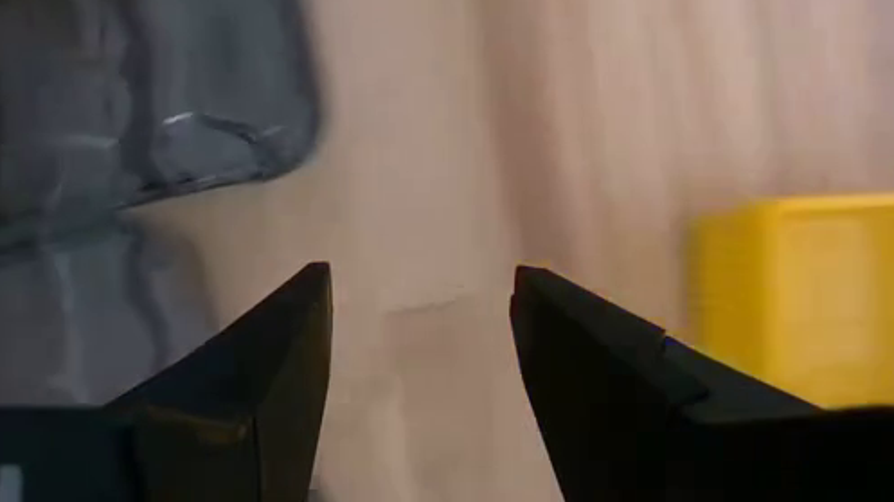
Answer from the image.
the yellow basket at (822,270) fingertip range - 0.291 m
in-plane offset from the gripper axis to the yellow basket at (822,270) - right 0.219 m, down 0.092 m
